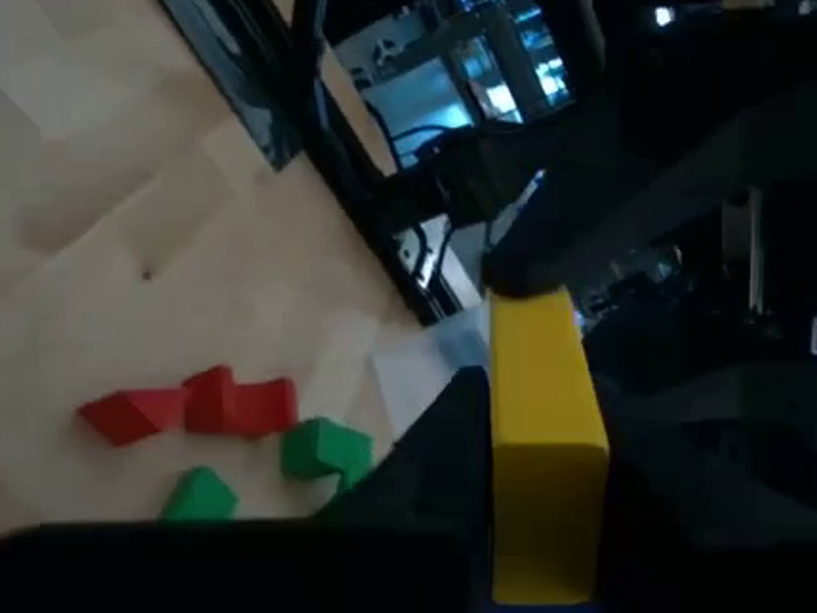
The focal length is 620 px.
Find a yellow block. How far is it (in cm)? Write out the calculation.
Position in the image: (549, 433)
Edge pixels: (494, 448), (606, 446)
Span in pixels = √((606 - 494)² + (448 - 446)²) = 112 px
True span ≈ 1.4 cm
Depth = focal length · true span / span in pixels = 620 · 1.4 / 112 = 7.8 cm
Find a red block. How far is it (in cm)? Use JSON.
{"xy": [130, 414], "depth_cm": 28.5}
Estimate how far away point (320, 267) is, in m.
0.522
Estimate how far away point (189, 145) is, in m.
0.421
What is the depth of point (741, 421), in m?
0.155
